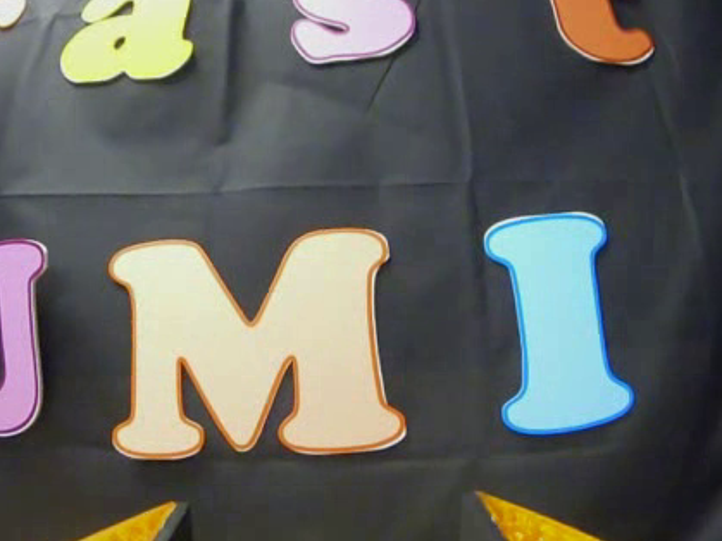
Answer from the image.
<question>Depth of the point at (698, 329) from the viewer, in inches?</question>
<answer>25.6</answer>
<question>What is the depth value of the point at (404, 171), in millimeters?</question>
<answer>715</answer>
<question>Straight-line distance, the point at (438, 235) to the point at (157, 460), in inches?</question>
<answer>18.8</answer>
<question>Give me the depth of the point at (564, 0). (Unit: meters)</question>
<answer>0.770</answer>
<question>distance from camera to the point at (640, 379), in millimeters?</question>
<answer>637</answer>
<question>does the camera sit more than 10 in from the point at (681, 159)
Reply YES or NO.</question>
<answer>YES.</answer>
